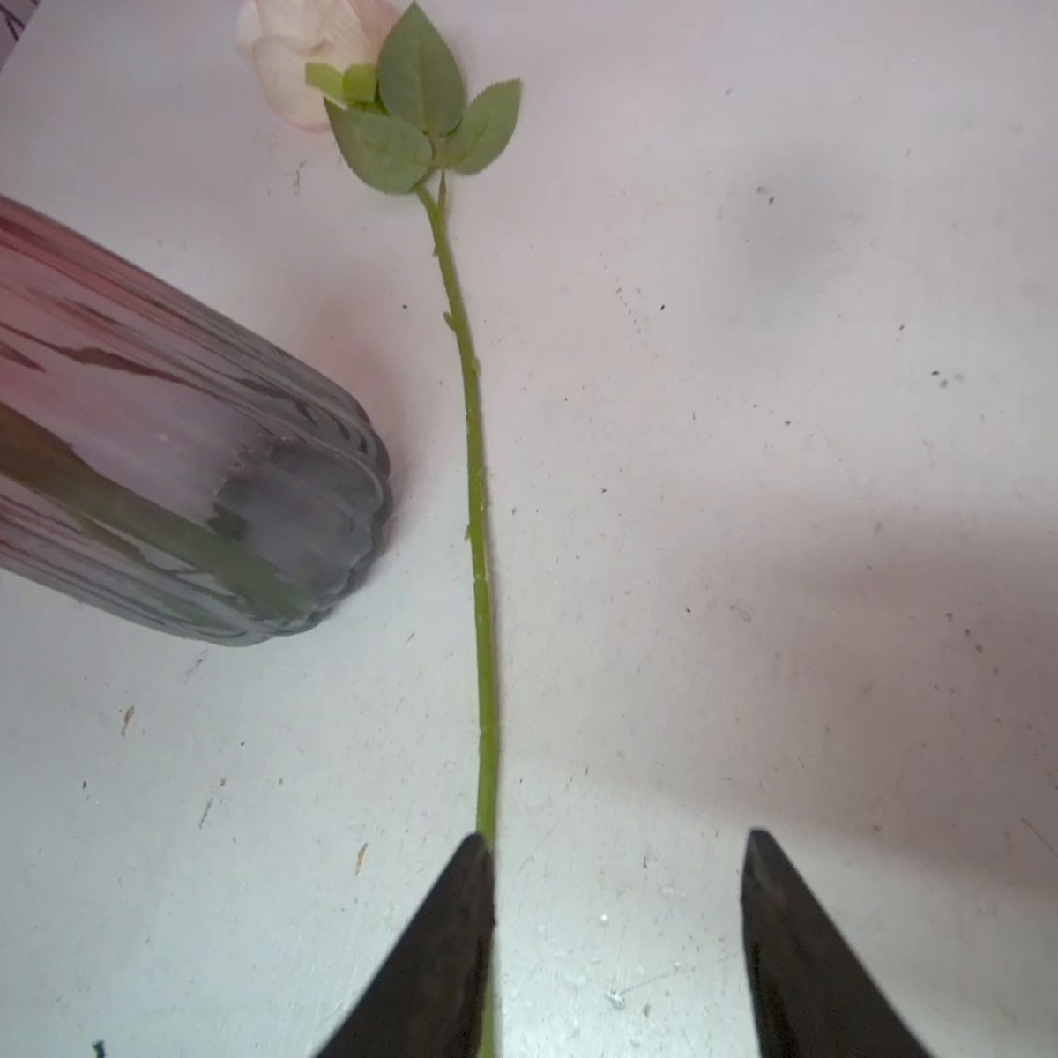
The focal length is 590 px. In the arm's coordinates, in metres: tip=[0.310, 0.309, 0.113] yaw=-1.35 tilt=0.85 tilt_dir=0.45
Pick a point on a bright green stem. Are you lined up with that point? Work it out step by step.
Bright green stem: at (436, 207)
Going straight down, the gripper lands at: (677, 811)
Gap right in the picture ≈ -0.100 m
Gap up in the picture ≈ 0.247 m
Picture right, in the arm's axes = (cos(yaw), sin(yaw)) = (cos(-1.35), sin(-1.35)) = (0.219, -0.976)
Picture up, in the arm's axes = (-sin(yaw), cos(yaw)) = (0.976, 0.219)
Move = gap right × picture right + gap up × picture up = -0.100 × (0.219, -0.976) + 0.247 × (0.976, 0.219) = (0.219, 0.152) m
Target = tip + move = (0.310, 0.309) + (0.219, 0.152) = (0.529, 0.461) m
Distance to move = √(0.219² + 0.152²) = 0.267 m
Lined up (within 0.02 m)? 0.267 ≥ 0.02, so no
